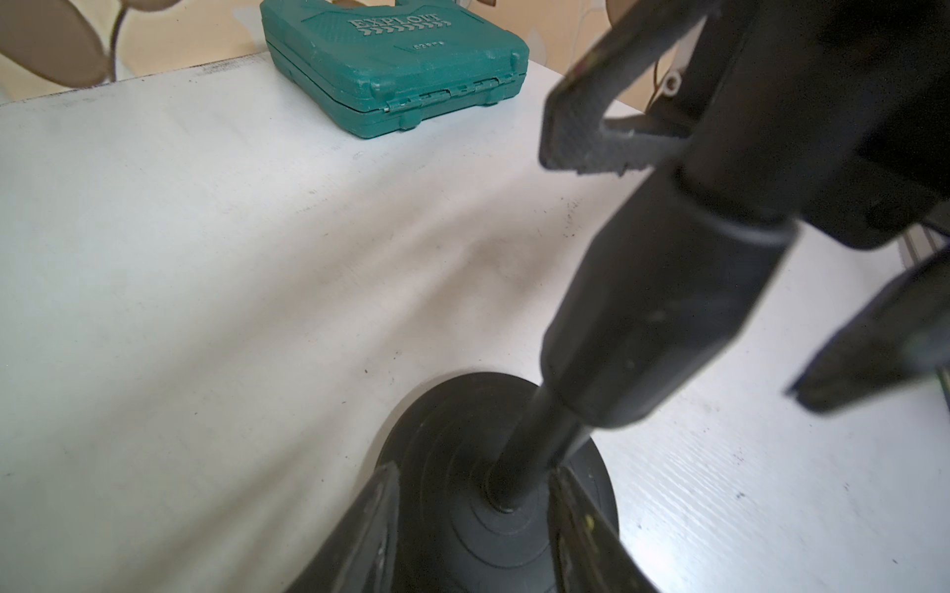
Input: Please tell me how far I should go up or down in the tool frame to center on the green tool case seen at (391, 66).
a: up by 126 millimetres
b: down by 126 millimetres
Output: a
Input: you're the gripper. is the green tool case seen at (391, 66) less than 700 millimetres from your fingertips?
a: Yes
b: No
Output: a
